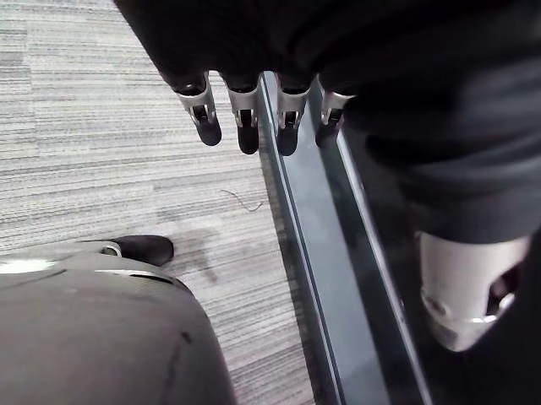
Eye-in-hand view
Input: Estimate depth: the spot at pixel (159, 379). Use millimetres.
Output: 96 mm
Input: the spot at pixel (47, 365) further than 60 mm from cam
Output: Yes
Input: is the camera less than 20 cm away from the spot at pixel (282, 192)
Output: No
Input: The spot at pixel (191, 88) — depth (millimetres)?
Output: 107 mm
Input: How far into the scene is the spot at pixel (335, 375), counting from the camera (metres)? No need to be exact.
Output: 0.47 m
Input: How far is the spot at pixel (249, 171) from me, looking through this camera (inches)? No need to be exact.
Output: 25 in
